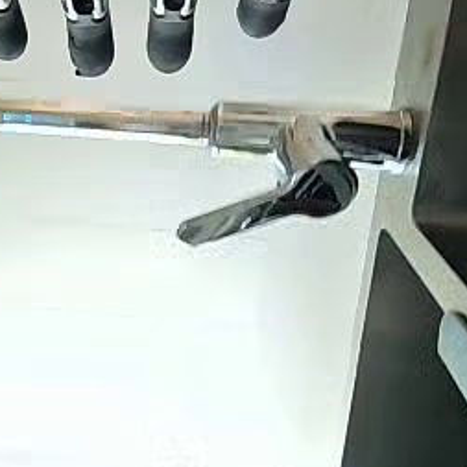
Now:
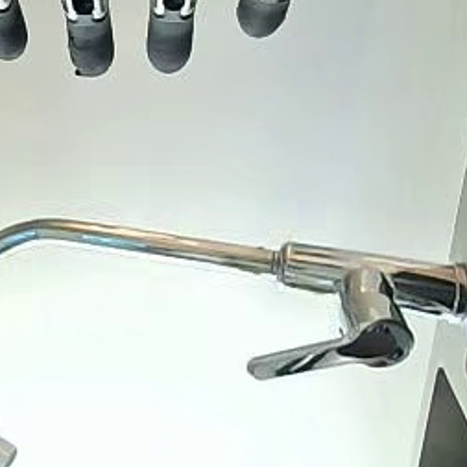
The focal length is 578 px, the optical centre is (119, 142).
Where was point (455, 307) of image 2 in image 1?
[398, 154]
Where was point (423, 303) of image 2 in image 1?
[364, 153]
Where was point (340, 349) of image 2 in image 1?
[278, 200]
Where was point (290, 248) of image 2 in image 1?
[222, 107]
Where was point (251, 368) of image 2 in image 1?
[184, 235]
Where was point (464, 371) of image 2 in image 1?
[409, 219]
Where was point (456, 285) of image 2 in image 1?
[401, 130]
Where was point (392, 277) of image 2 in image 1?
[331, 128]
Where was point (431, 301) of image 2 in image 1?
[371, 150]
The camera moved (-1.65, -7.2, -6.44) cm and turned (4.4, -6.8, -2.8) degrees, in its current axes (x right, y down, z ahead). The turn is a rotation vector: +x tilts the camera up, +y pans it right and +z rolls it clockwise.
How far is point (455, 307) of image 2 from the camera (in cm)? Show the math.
Match in image 1: (398, 154)
Lens distortion: small
Corrected for the turn = (398, 154) rotated by (-4.4, 6.8, 2.8) degrees = (488, 217)
Disparity in y = 217 − 307 = -90 px
Pixels from centre = 217 − 142 = 75 px
Depth = (focal length × move down − pixels from centre × move ahead) ÷ disparity = (578 × (-7.2) − 75 × (-6.44)) ÷ (-90) = (-4161.6 − (-483)) ÷ (-90) = -3678.6 ÷ (-90) = 40.9 cm
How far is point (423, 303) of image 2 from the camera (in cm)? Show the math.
Match in image 1: (364, 153)
Lens distortion: small
Corrected for the turn = (364, 153) rotated by (-4.4, 6.8, 2.8) degrees = (449, 214)
Disparity in y = 214 − 303 = -89 px
Pixels from centre = 214 − 142 = 72 px
Depth = (focal length × move down − pixels from centre × move ahead) ÷ disparity = (578 × (-7.2) − 72 × (-6.44)) ÷ (-89) = (-4161.6 − (-463.68)) ÷ (-89) = -3697.92 ÷ (-89) = 41.5 cm
